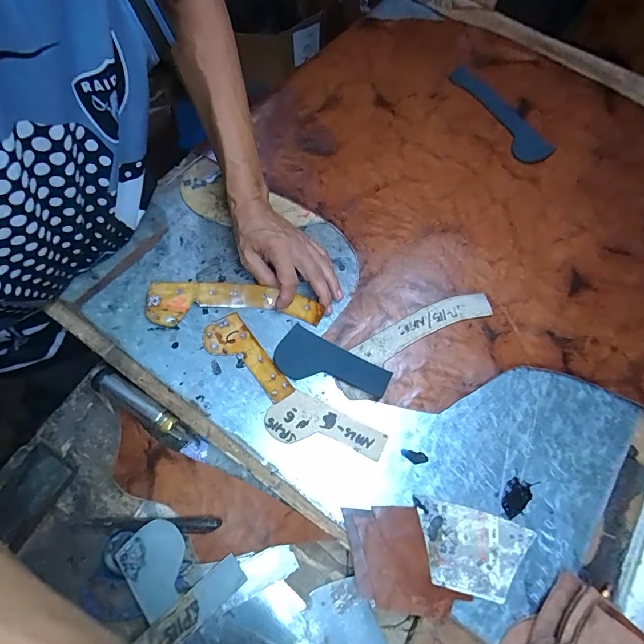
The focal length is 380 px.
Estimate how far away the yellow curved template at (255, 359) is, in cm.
42.6
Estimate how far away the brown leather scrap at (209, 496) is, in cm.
38.8
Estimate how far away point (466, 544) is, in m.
0.368
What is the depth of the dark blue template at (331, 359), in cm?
42.7
